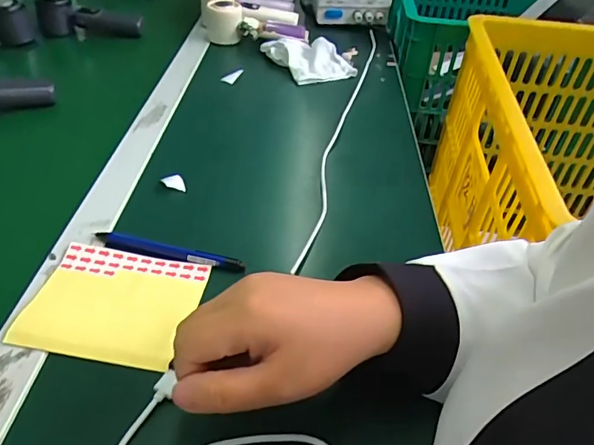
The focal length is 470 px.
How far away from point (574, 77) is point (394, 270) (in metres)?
0.615

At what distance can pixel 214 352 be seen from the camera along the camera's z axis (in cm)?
23.2

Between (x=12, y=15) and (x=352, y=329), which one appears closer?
(x=352, y=329)

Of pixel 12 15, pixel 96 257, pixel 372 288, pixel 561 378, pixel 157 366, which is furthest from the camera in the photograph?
pixel 12 15

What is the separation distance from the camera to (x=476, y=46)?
2.257ft

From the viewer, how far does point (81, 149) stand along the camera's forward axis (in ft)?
2.747

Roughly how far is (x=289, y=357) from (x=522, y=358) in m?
0.118

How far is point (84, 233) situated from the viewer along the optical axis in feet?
1.362

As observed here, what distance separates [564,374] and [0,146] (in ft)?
2.163

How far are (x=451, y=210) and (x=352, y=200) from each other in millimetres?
262

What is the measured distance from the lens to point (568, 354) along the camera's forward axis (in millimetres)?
225

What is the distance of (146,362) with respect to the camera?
321 mm

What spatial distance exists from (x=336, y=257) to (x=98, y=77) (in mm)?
567

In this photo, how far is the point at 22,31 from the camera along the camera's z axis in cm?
73.0

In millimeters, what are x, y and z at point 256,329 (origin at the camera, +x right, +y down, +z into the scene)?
(-19, 52, 228)

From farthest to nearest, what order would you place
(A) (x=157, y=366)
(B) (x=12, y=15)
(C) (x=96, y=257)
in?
1. (B) (x=12, y=15)
2. (C) (x=96, y=257)
3. (A) (x=157, y=366)

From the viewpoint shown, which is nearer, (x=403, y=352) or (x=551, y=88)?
(x=403, y=352)

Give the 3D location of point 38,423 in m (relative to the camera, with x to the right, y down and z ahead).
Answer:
(-0.155, 0.121, 0.281)

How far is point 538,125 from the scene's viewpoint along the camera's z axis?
0.787 m

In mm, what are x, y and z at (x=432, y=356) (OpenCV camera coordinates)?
(81, 80, 282)

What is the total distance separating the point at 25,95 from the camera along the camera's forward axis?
1.844 ft

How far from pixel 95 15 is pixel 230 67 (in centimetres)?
26.3
